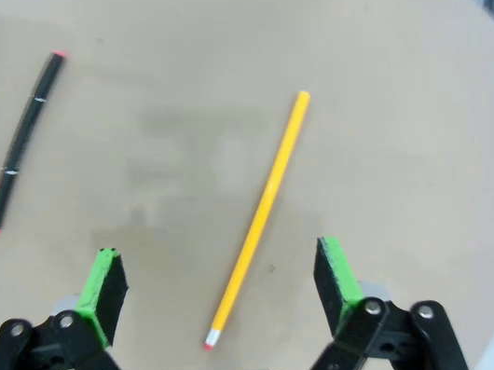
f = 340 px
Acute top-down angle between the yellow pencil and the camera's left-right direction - 69 deg
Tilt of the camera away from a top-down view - 11 deg
